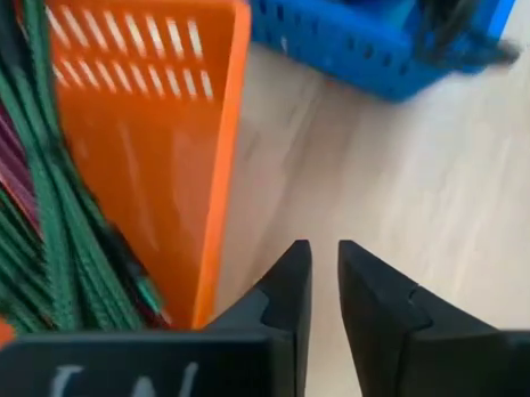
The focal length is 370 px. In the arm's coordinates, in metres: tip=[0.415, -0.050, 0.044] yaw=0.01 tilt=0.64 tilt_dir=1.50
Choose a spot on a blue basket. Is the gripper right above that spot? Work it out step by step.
Blue basket: pixel (328, 33)
Going straight down, the gripper lands at: (311, 272)
Offset right in the picture: about 0.002 m
Offset up in the picture: about 0.077 m
Picture right, in the arm's axes = (cos(yaw), sin(yaw)) = (cos(0.01), sin(0.01)) = (1.000, 0.010)
Picture up, in the arm's axes = (-sin(yaw), cos(yaw)) = (-0.010, 1.000)
Move = offset right * picture right + offset up * picture up = 0.002 * (1.000, 0.010) + 0.077 * (-0.010, 1.000) = (0.001, 0.077) m
Target = tip + move = (0.415, -0.050) + (0.001, 0.077) = (0.416, 0.027) m
Length of the move = sqrt(0.001^2 + 0.077^2) = 0.077 m
Lined up (within 0.02 m)? 0.077 >= 0.02, so no
